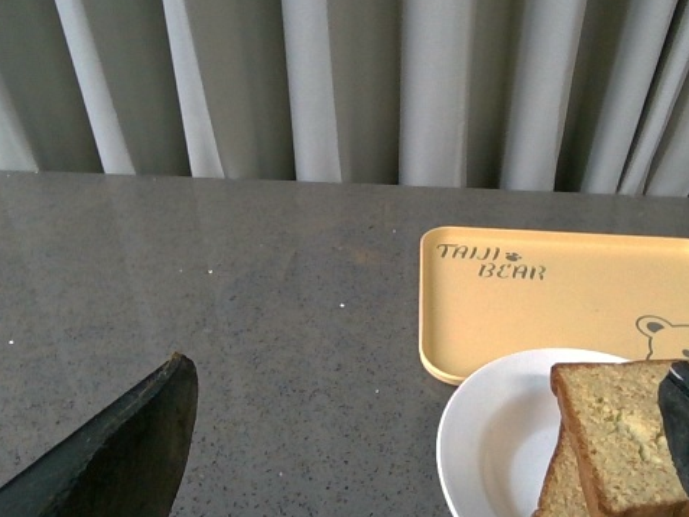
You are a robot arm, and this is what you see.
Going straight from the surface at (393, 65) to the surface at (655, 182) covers 346 millimetres.
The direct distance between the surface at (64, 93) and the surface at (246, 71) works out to 245 millimetres.
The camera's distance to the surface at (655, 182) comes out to 678 millimetres.
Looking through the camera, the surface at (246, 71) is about 669 millimetres away.
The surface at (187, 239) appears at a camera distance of 627 millimetres.
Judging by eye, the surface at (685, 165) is 652 millimetres from the camera.
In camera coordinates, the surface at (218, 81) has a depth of 648 millimetres.
